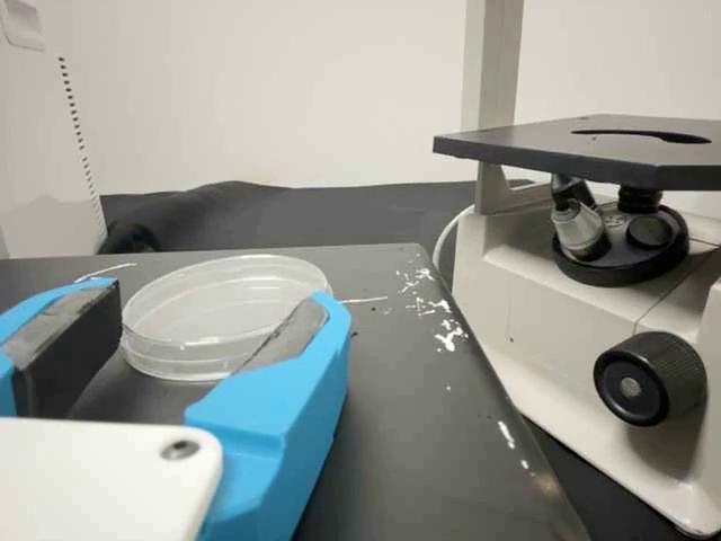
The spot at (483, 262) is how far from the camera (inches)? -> Around 15.1 inches
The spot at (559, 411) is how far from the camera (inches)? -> Around 13.1 inches
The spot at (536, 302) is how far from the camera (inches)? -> Around 13.5 inches
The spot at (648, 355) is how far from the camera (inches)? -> Around 10.0 inches
